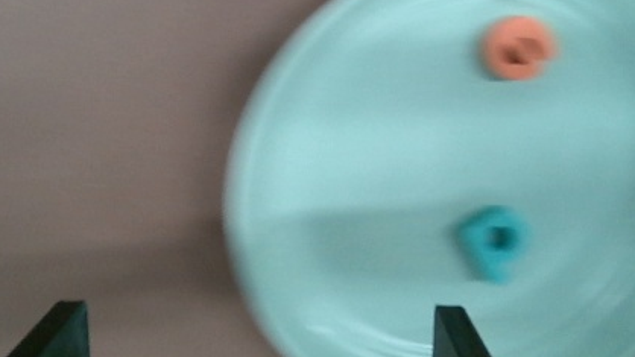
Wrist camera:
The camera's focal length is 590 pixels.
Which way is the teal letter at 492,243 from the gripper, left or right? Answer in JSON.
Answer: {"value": "right"}
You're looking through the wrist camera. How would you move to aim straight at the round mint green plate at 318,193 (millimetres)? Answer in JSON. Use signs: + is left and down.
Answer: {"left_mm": -17, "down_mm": -14}
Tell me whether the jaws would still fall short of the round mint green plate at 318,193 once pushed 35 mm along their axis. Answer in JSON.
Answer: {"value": true}
